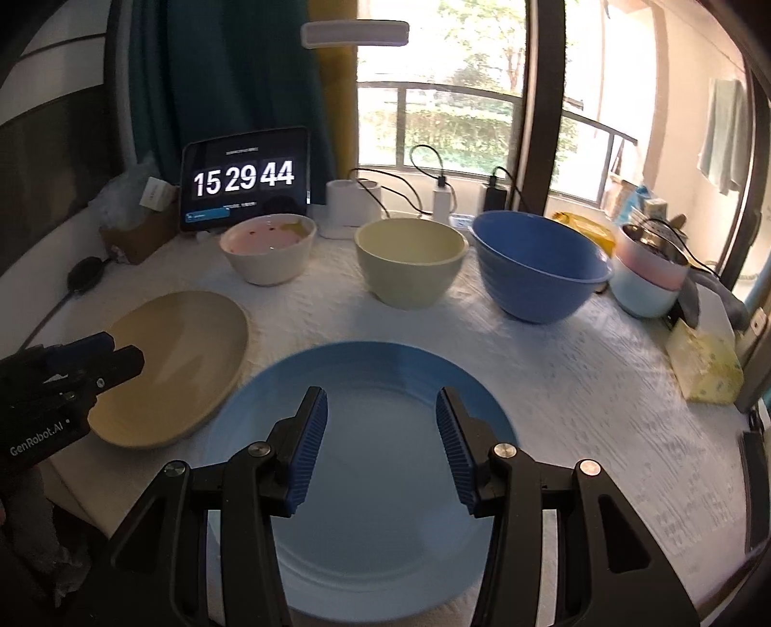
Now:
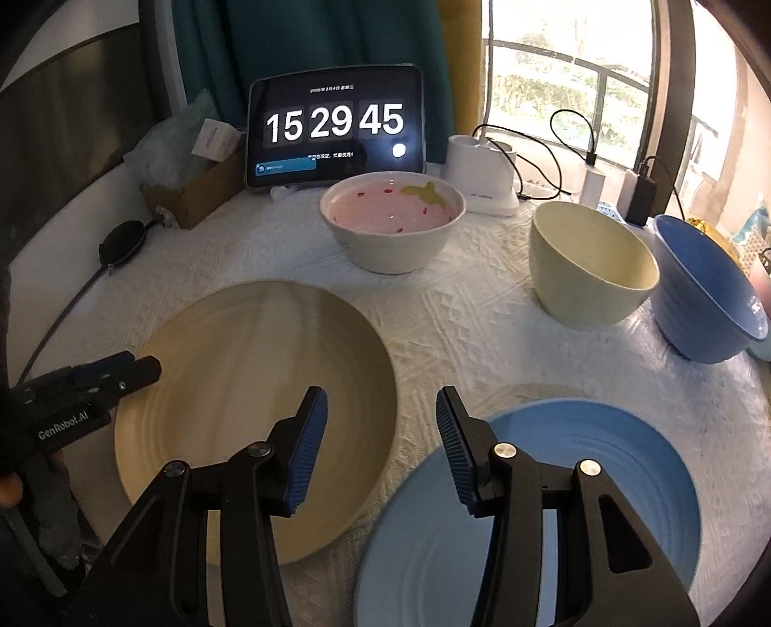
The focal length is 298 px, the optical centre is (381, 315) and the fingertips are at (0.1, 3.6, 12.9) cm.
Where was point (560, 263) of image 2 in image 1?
[369, 259]
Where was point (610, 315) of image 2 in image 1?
[418, 290]
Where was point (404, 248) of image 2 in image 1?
[267, 263]
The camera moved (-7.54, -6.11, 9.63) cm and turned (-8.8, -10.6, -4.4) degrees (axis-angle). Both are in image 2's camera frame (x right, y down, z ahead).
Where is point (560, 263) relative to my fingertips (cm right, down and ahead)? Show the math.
Match in image 1: (369, 259)
Lens distortion: too large to triangulate
Depth by eye ≈ 16.7 cm
Right of the camera ≈ 11.7 cm
Down from the camera ≈ -3.4 cm
Offset = (right, down, depth) - fingertips = (11.7, -3.4, 16.7) - (0.1, 3.6, 12.9) = (11.6, -7.0, 3.8) cm
Would the fingertips close on that exact spot? no
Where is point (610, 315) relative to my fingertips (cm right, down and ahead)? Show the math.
Match in image 1: (418, 290)
Lens distortion: too large to triangulate
Depth by eye ≈ 16.5 cm
Right of the camera ≈ 16.2 cm
Down from the camera ≈ 0.0 cm
Offset = (right, down, depth) - fingertips = (16.2, 0.0, 16.5) - (0.1, 3.6, 12.9) = (16.1, -3.6, 3.6) cm
Would the fingertips close on that exact spot? no
